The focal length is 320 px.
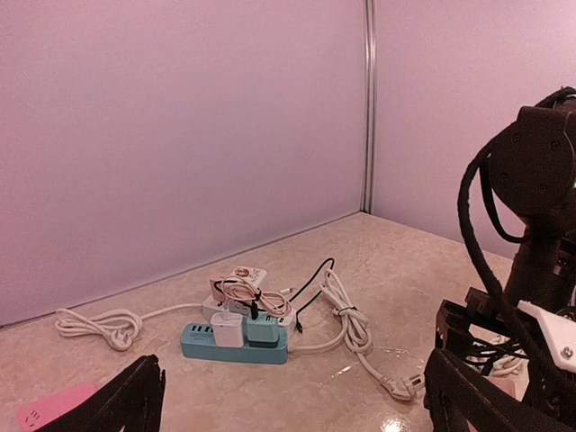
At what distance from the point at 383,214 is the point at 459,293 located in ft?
1.797

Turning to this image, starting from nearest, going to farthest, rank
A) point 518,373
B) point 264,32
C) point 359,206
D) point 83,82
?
point 518,373 → point 83,82 → point 264,32 → point 359,206

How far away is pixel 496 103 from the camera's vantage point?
69.3 centimetres

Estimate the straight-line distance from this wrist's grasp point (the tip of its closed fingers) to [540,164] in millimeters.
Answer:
172

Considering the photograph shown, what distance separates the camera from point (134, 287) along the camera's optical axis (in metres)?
0.641

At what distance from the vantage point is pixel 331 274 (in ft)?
1.828

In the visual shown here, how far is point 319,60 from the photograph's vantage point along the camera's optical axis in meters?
0.827

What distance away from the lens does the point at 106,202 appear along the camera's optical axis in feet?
1.831

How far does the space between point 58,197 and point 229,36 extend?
500mm

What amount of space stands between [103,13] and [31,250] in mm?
474

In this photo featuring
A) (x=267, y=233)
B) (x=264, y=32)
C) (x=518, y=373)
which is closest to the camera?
(x=518, y=373)

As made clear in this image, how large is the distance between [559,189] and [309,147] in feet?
2.554

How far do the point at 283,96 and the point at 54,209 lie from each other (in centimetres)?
59.9

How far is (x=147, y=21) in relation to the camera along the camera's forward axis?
0.507m

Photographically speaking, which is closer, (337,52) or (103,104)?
(103,104)

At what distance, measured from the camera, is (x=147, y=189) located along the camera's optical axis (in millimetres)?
611

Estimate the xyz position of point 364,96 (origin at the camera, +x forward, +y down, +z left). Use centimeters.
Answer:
(99.9, -40.2, -25.6)

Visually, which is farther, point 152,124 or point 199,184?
point 199,184

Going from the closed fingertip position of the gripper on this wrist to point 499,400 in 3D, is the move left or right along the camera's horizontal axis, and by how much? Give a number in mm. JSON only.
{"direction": "right", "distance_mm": 50}

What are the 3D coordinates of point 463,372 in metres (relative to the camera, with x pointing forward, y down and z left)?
(0.073, 0.044, -0.049)

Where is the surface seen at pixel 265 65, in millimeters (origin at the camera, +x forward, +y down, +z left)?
(719, -371, 56)

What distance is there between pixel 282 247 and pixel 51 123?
601mm

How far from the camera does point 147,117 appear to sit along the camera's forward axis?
571mm

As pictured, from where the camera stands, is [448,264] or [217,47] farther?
[448,264]

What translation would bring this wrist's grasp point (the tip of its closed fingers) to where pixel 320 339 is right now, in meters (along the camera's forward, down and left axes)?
(0.380, 0.143, -0.049)

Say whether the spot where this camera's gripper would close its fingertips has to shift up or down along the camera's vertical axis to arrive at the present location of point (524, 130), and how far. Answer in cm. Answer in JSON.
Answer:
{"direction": "up", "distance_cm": 10.2}

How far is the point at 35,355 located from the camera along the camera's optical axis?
1.247 feet
